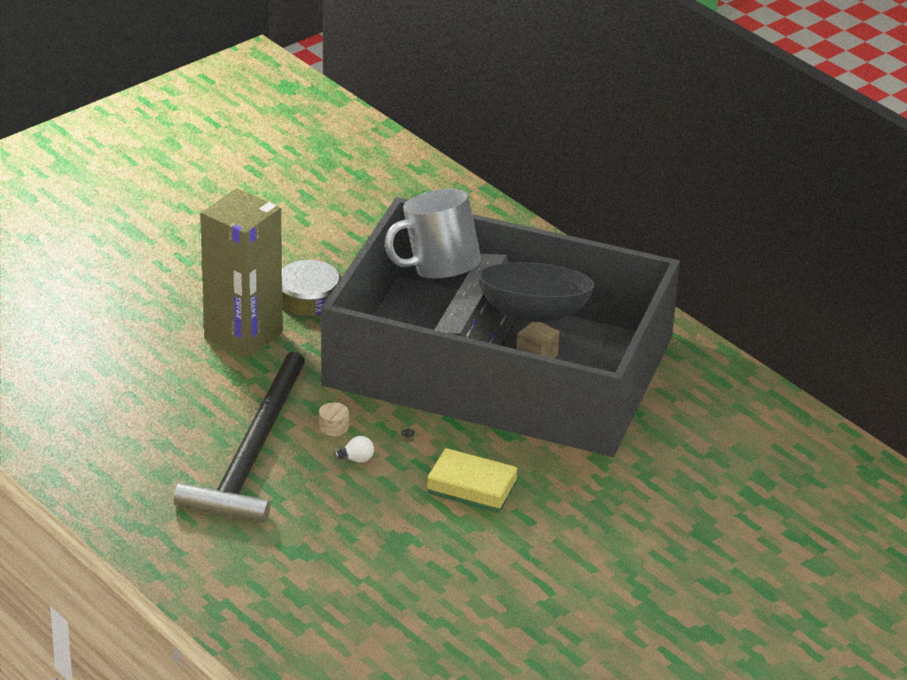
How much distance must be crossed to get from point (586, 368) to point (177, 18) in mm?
1015

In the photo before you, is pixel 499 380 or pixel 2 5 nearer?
pixel 499 380

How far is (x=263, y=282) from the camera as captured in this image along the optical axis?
337.1 centimetres

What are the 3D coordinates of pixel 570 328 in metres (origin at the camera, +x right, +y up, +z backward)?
(0.150, 0.015, -3.478)

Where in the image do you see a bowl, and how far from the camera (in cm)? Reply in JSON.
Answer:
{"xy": [535, 290], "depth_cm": 341.1}

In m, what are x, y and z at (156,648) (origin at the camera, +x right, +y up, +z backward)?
(-0.300, -0.312, -2.745)

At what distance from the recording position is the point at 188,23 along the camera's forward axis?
154.63 inches

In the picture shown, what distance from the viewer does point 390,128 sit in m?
3.846

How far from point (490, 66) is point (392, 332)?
70.2 cm

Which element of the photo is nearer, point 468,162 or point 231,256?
point 231,256

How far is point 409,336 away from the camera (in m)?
3.278

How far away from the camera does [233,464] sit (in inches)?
126.28

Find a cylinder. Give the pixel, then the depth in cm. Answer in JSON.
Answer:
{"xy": [333, 418], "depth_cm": 328.3}

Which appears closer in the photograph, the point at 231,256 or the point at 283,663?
the point at 283,663

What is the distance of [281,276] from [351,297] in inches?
3.77

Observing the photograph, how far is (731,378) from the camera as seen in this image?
340.9 centimetres

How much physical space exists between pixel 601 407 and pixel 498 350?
5.54 inches

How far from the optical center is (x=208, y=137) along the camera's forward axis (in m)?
3.813

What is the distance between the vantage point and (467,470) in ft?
10.527
